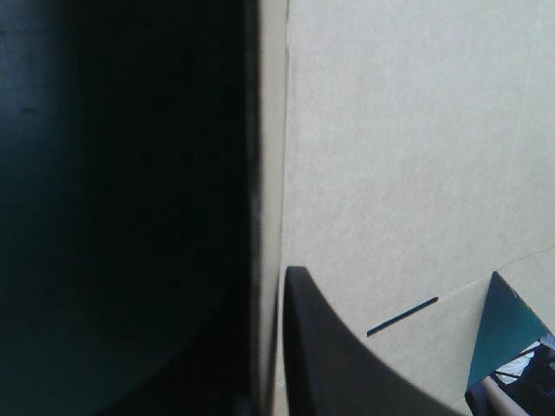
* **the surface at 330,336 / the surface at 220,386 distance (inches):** 1
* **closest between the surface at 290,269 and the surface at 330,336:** surface at 330,336
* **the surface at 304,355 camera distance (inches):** 3
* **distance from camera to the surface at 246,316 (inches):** 4
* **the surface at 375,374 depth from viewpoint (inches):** 3
